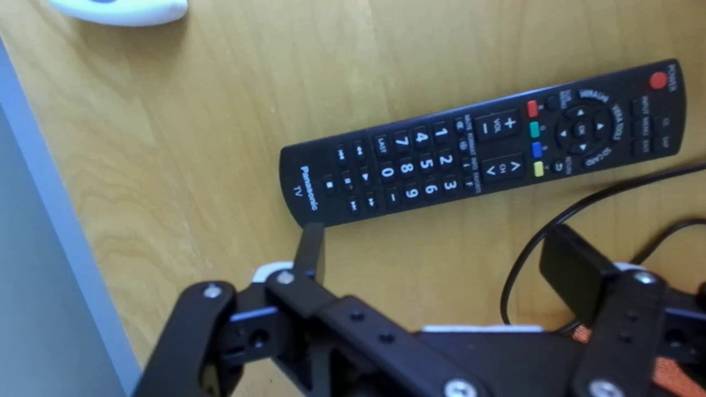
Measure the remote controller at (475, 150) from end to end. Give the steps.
Real size ≈ 20.9 cm
Endpoints: (283, 194), (685, 103)
Size in the image = √((685 - 283)² + (194 - 103)²) = 412 px
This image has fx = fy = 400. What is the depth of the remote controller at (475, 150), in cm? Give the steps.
Distance from the camera = focal length · real size / size in the image = 400 · 20.9 / 412 = 20.3 cm
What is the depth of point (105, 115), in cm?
23.4
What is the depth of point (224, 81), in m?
0.23
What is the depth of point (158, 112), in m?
0.23
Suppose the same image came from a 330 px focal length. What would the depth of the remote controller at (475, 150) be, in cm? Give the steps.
Distance from the camera = focal length · real size / size in the image = 330 · 20.9 / 412 = 16.7 cm
